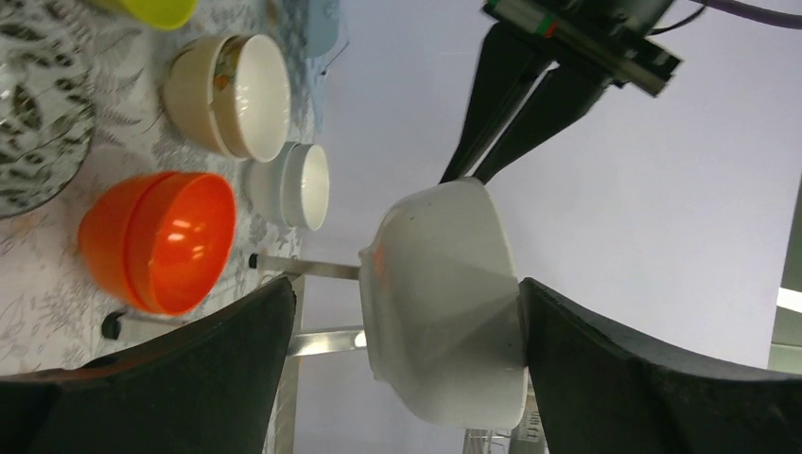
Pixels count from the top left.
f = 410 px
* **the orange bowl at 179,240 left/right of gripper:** Left
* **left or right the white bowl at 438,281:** Right
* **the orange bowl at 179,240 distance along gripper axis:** 123mm
